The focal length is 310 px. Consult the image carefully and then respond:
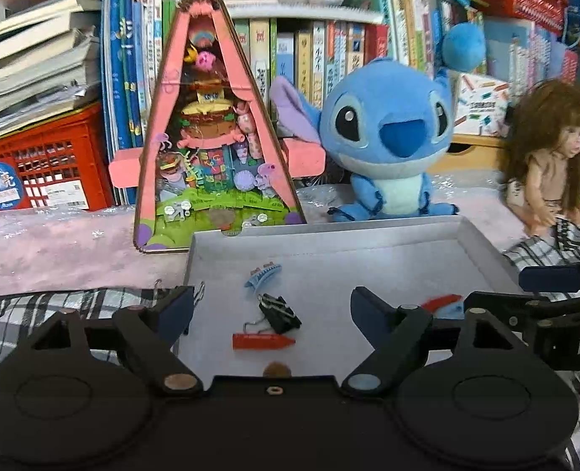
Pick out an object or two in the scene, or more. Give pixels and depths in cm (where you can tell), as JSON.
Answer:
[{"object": "doll", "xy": [549, 153]}, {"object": "pink triangular diorama", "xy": [209, 127], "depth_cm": 26.4}, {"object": "brown coin", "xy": [276, 370], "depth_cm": 19.5}, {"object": "blue hair clip", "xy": [262, 274], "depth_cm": 26.6}, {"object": "Stitch plush", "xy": [390, 136], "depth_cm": 26.7}, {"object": "black binder clip", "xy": [279, 312], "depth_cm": 23.6}]

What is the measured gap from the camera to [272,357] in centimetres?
21.5

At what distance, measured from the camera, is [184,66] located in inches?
8.39

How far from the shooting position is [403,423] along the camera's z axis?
1.83 inches

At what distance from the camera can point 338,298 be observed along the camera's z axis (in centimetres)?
26.1

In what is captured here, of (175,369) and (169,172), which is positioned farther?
(169,172)

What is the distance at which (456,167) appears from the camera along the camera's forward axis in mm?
430

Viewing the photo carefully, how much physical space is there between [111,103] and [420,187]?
1.224 ft

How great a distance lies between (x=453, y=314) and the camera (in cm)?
23.8

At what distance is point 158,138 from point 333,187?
0.777 feet

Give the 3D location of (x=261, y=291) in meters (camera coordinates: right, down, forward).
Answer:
(-0.024, 0.048, 0.262)

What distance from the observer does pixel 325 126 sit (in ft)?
0.986

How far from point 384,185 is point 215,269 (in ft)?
0.639

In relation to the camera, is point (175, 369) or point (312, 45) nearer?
point (175, 369)

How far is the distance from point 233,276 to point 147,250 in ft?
0.337

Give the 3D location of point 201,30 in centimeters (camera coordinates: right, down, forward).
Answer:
(-6.6, -15.7, 19.6)

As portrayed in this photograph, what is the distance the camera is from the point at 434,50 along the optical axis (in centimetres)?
38.6
